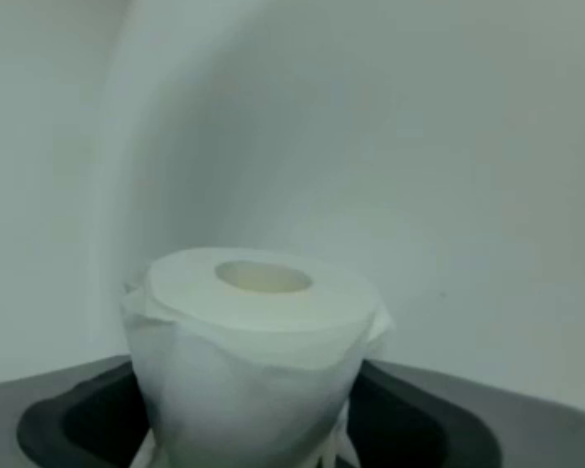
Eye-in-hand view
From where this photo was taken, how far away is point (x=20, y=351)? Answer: Roughly 46.5 centimetres.
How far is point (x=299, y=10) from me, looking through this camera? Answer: Roughly 13.6 centimetres.
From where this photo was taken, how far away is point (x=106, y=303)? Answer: Roughly 39.9 centimetres.
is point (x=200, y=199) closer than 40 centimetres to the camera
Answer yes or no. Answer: Yes.
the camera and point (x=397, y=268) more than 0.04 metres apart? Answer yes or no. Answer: Yes.
